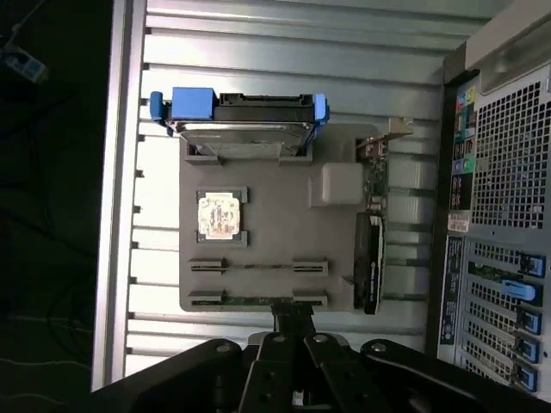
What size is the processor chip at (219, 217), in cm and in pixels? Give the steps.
Physical span ≈ 4.9 cm
Endpoints: (219, 192), (219, 239)
Span in the image = 239 − 192 = 47 px
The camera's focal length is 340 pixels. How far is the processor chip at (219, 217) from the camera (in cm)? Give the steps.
Distance from the camera = focal length × physical span / span in the image = 340 × 4.9 / 47 = 35.4 cm
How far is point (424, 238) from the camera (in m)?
0.379
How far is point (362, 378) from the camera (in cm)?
8.4
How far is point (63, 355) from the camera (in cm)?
120.9
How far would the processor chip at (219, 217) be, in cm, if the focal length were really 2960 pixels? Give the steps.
Distance from the camera = focal length × physical span / span in the image = 2960 × 4.9 / 47 = 308.6 cm
